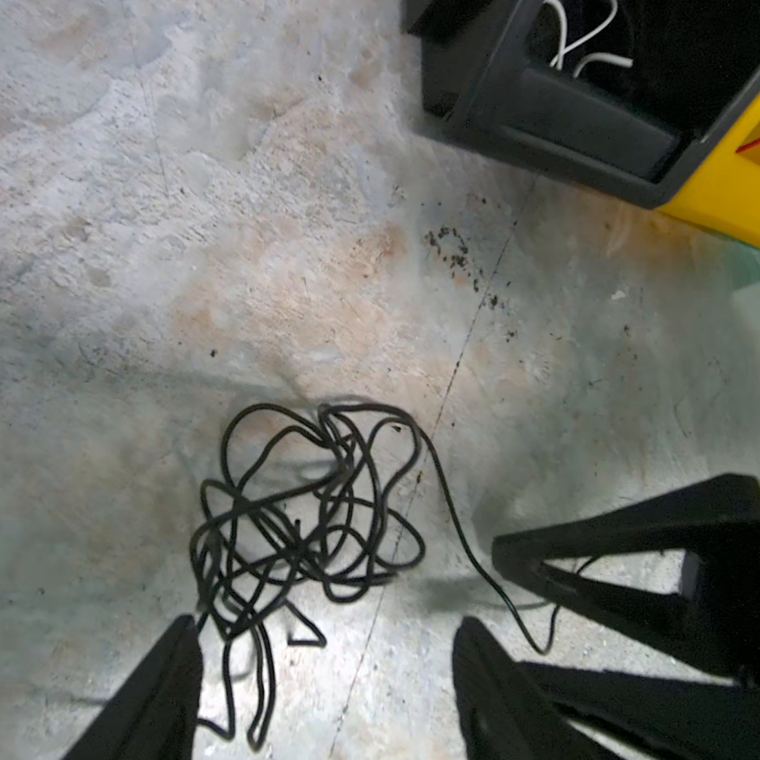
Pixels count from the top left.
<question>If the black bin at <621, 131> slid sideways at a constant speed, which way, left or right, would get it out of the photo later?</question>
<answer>Left</answer>
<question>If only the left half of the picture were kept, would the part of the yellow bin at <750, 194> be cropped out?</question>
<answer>Yes</answer>
